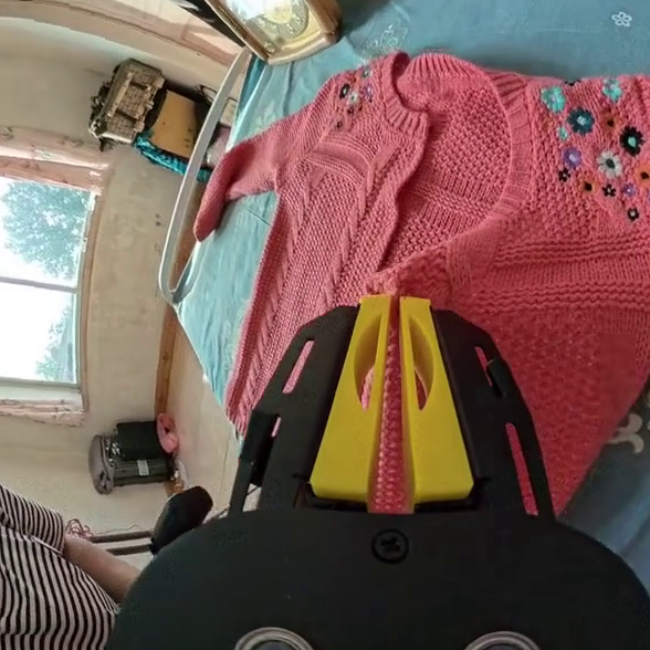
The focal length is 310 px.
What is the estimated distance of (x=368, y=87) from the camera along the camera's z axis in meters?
0.316

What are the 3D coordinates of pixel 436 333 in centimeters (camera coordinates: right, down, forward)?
(3.5, 0.3, 9.4)

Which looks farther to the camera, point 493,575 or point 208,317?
point 208,317

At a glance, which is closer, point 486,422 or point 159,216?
point 486,422

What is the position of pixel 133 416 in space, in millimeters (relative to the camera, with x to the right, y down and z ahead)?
(-2099, 971, 3006)

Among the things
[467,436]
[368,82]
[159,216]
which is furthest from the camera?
[159,216]

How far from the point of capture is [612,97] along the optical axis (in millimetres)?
109

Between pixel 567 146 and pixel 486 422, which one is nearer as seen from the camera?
pixel 486 422

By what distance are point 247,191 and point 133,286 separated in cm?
242.1

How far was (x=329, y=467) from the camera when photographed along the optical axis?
6.5 cm

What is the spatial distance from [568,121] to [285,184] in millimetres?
368

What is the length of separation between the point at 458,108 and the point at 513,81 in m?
0.066

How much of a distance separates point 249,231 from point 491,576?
590 mm

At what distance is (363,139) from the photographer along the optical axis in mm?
321

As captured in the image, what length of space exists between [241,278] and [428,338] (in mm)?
520

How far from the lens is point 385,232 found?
292mm

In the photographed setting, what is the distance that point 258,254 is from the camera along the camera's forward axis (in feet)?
1.723

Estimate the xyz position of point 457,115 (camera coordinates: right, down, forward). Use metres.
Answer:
(0.114, -0.196, 0.229)

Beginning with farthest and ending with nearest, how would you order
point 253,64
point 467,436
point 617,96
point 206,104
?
point 206,104 → point 253,64 → point 617,96 → point 467,436

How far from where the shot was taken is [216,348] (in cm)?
64.3

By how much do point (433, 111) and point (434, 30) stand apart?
144mm

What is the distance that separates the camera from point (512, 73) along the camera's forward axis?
169 mm

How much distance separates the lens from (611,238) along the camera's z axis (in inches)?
5.14
